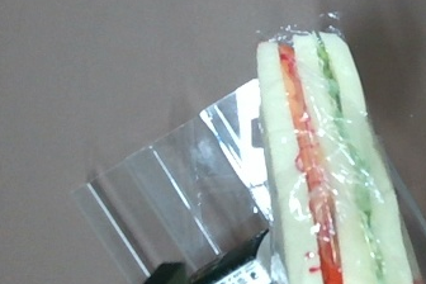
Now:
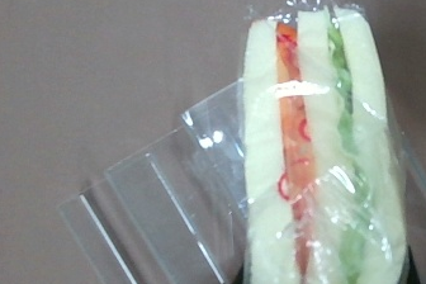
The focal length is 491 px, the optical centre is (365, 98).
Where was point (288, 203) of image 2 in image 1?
[299, 177]
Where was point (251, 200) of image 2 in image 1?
[272, 177]
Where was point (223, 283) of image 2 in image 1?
[219, 254]
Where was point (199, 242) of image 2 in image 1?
[197, 220]
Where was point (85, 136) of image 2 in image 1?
[92, 132]
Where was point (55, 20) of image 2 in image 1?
[62, 31]
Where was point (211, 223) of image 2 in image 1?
[206, 204]
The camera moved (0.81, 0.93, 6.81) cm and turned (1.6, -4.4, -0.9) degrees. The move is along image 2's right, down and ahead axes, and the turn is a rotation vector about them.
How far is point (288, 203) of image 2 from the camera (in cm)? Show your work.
Match in image 1: (299, 177)
Lens distortion: small
Corrected for the turn = (299, 177) rotated by (-1.6, 4.4, 0.9) degrees = (336, 190)
Disparity in x = 336 - 288 = 48 px
Pixels from centre = 336 - 365 = -29 px
Depth = (focal length * move right - pixels from centre * move ahead) / disparity = (491 * 0.81 - (-29) * 6.81) / 48 = (397.71 - (-197.49)) / 48 = 595.2 / 48 = 12.4 cm
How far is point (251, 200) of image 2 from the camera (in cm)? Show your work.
Match in image 1: (272, 177)
Lens distortion: small
Corrected for the turn = (272, 177) rotated by (-1.6, 4.4, 0.9) degrees = (309, 189)
Disparity in x = 309 - 251 = 58 px
Pixels from centre = 309 - 365 = -56 px
Depth = (focal length * move right - pixels from centre * move ahead) / disparity = (491 * 0.81 - (-56) * 6.81) / 58 = (397.71 - (-381.36)) / 58 = 779.07 / 58 = 13.4 cm
